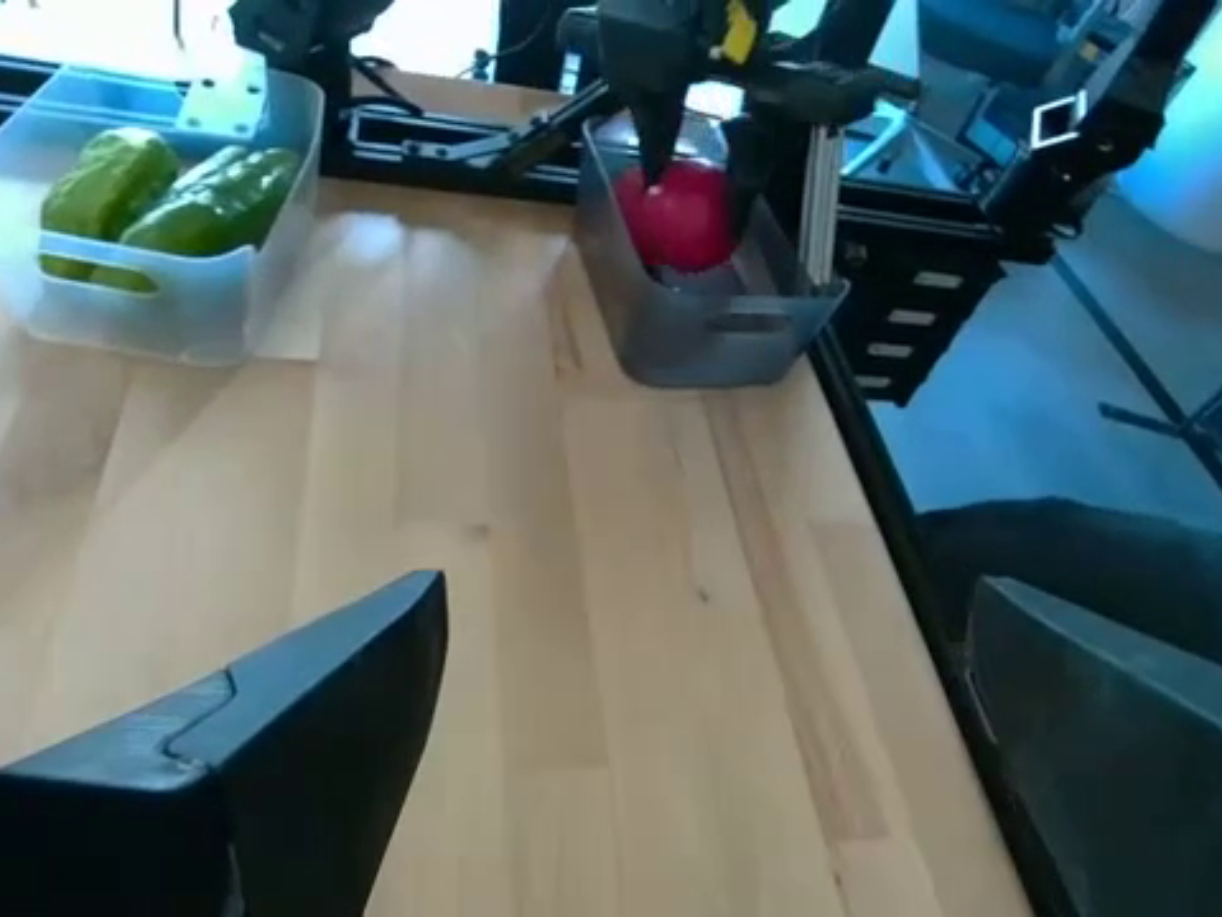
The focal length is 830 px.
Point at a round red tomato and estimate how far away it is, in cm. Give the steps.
Location: (678, 225)
Edges: (667, 167), (682, 270)
Size in the image = sqrt((682 - 667)**2 + (270 - 167)**2) = 104 px
True size ~ 6.4 cm
Depth = focal length * true size / size in the image = 830 * 6.4 / 104 = 51.1 cm
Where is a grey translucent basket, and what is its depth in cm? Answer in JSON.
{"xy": [714, 329], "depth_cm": 49.8}
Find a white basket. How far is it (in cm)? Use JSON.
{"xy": [192, 322], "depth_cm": 42.8}
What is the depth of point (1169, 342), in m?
2.232
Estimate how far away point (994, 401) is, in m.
1.887
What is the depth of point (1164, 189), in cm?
266.2
